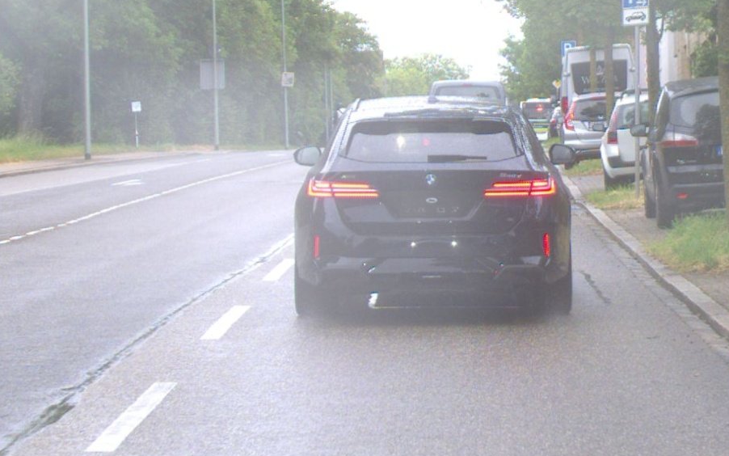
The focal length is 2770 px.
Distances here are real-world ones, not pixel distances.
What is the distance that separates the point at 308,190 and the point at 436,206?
0.83 metres

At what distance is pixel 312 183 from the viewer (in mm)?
17875

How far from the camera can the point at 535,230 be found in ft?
58.2

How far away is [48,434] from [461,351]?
5353 millimetres

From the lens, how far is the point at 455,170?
58.2 ft

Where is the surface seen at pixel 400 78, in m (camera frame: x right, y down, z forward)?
(0.23, -0.95, 17.69)

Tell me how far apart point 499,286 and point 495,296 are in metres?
0.06

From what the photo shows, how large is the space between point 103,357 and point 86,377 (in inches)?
42.3

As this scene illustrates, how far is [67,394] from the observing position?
14.5 m

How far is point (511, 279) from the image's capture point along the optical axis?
17668mm

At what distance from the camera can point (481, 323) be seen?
703 inches

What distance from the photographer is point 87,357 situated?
55.7 feet

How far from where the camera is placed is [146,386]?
49.4ft

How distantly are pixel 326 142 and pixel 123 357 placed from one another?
2.19 metres

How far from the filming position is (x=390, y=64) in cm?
1778

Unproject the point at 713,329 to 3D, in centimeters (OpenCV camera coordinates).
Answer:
(230, 66, 1824)

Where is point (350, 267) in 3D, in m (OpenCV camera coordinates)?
(-0.09, 0.25, 17.84)

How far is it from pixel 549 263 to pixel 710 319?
1754 mm
